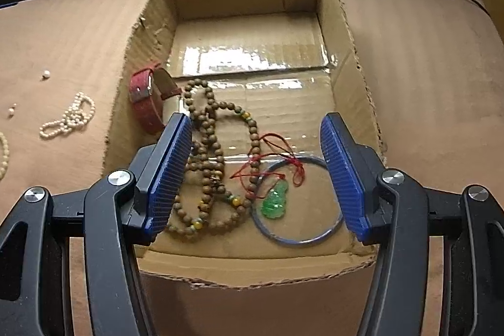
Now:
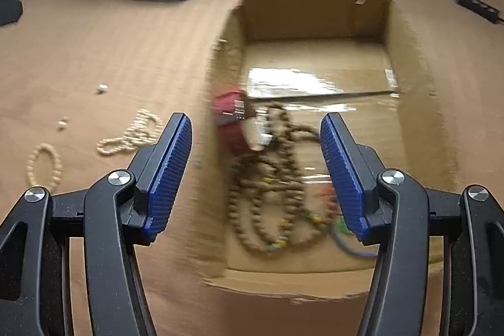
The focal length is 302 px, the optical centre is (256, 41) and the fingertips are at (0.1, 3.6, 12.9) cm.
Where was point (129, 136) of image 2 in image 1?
[66, 119]
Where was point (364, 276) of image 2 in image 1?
[291, 265]
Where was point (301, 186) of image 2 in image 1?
[219, 165]
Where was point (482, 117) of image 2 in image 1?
[431, 94]
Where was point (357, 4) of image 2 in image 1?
out of view
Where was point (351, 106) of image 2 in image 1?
[280, 83]
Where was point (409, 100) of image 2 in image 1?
[339, 75]
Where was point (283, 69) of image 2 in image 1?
[212, 47]
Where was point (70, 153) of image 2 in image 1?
[17, 138]
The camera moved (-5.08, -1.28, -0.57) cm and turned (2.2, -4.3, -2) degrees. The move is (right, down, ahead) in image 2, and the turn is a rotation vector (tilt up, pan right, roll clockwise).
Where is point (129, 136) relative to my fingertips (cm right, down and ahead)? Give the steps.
In image 1: (66, 119)
Lens distortion: too large to triangulate
Depth: about 27.8 cm
Right of the camera: about -12.9 cm
Down from the camera: about 9.7 cm
From the fingertips = (right, down, depth) - fingertips = (-12.9, 9.7, 27.8) - (0.1, 3.6, 12.9) = (-13.0, 6.1, 14.9) cm
Between the fingers? no
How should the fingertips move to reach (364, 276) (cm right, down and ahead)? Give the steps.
In image 1: (291, 265)
Lens distortion: too large to triangulate
Depth: about 16.0 cm
Right of the camera: about 7.9 cm
Down from the camera: about 17.1 cm
From the fingertips = (right, down, depth) - fingertips = (7.9, 17.1, 16.0) - (0.1, 3.6, 12.9) = (7.8, 13.5, 3.1) cm
Between the fingers? no
